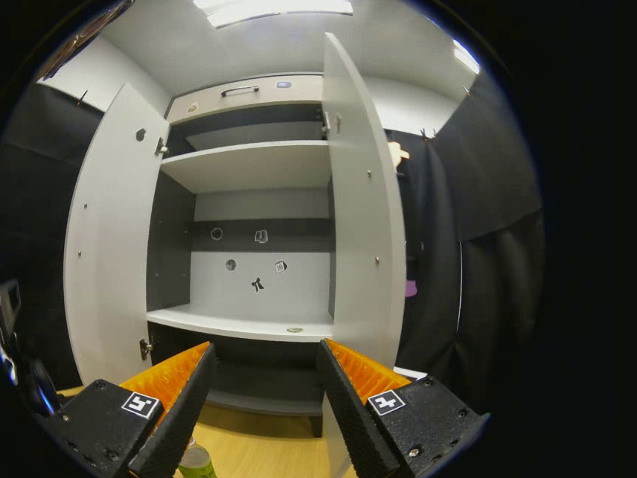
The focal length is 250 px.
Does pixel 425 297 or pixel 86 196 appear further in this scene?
pixel 425 297

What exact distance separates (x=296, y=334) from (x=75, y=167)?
3.386 feet

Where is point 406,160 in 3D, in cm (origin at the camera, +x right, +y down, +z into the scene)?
(50.5, -49.2, 123.1)

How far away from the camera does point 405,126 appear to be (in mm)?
1361

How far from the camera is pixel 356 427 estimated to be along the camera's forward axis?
0.07 meters

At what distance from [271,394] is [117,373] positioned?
1.355 feet

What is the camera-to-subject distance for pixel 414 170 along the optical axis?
1.22 meters

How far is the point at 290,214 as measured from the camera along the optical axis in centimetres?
86.9

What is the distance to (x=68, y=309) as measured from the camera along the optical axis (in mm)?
251

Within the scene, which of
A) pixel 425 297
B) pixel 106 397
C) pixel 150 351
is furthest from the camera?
pixel 425 297

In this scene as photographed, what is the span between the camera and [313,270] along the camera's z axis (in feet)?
2.72

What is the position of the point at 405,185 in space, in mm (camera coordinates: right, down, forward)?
(460, -318, 1196)

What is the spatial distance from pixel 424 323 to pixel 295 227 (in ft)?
2.66

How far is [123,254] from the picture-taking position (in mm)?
439

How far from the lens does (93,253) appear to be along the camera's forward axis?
340mm

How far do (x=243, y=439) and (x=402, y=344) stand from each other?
881mm

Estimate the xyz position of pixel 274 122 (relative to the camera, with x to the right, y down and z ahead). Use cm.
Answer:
(-10.4, -40.4, 66.0)

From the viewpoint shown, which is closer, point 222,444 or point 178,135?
point 222,444

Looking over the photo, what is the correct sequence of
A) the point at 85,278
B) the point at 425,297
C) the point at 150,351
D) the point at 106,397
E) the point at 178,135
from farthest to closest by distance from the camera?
1. the point at 425,297
2. the point at 178,135
3. the point at 150,351
4. the point at 85,278
5. the point at 106,397

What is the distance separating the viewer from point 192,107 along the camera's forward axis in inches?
23.31

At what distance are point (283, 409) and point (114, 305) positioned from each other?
0.50m

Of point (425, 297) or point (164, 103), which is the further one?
point (425, 297)

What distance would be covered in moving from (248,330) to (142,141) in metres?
0.62
